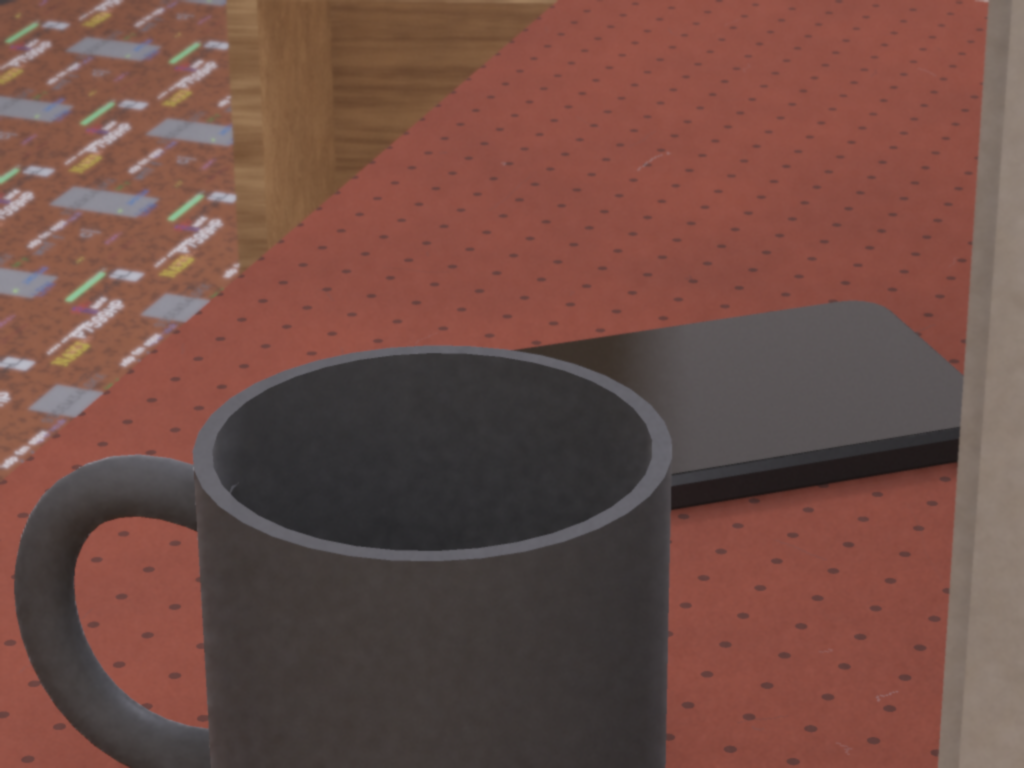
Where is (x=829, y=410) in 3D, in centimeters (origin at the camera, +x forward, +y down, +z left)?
(64.0, 0.6, -6.8)

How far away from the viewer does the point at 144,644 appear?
56.9cm

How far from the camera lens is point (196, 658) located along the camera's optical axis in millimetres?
564

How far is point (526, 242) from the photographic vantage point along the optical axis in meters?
0.747

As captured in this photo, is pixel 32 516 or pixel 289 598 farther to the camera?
pixel 32 516

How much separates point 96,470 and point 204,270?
7.365 ft

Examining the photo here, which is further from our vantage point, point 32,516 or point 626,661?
point 32,516

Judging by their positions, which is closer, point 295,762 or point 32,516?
point 295,762

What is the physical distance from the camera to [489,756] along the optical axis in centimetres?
43.8

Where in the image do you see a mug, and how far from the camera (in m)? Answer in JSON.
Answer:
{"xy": [386, 620], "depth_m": 0.428}

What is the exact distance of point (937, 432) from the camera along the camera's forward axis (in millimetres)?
631

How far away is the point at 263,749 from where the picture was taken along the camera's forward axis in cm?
44.9

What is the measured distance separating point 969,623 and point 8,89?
2912 millimetres

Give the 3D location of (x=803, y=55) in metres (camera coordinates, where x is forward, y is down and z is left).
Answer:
(0.874, -0.096, -0.086)

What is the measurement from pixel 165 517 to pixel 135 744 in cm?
4.4

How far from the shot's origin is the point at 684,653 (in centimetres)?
56.4

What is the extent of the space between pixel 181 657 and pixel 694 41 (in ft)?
1.231

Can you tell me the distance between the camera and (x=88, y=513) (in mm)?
476
